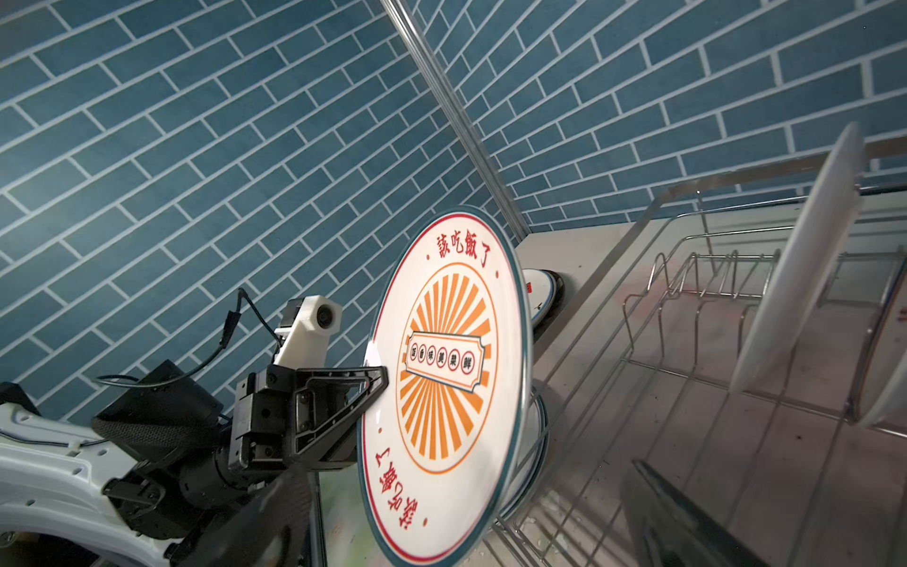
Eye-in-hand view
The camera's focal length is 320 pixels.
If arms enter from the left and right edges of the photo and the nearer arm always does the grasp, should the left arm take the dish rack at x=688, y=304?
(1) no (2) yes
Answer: (1)
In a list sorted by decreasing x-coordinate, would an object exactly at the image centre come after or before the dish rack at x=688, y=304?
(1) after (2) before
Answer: (1)
